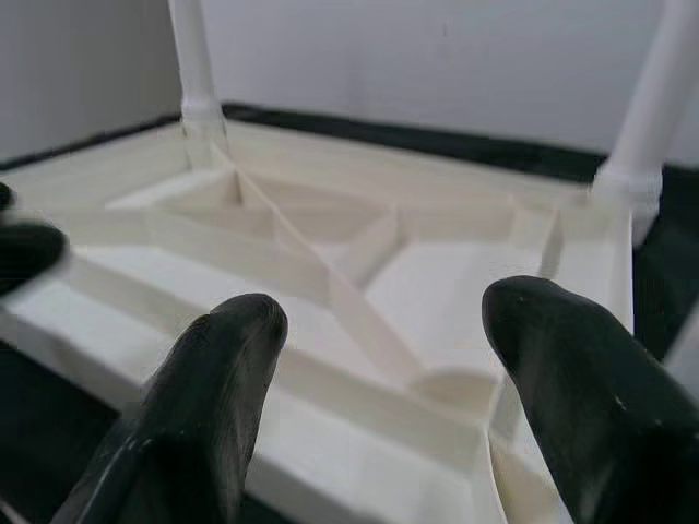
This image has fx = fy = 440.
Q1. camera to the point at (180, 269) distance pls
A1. 0.301 m

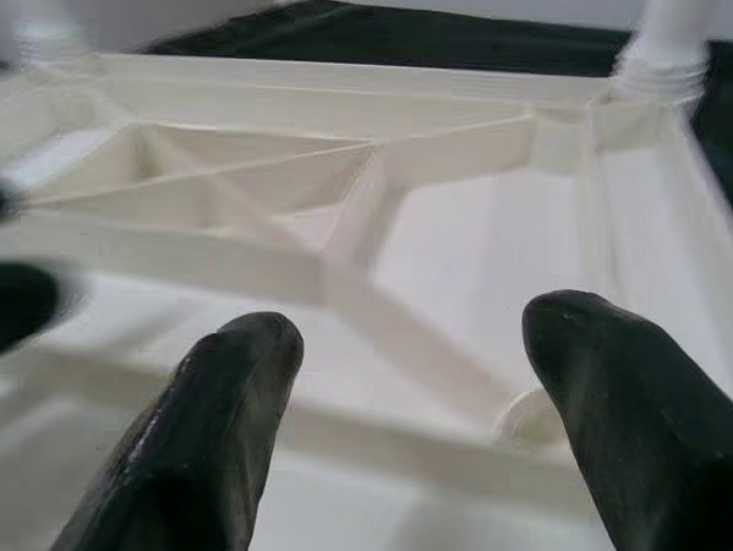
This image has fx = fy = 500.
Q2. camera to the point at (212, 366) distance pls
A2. 0.071 m

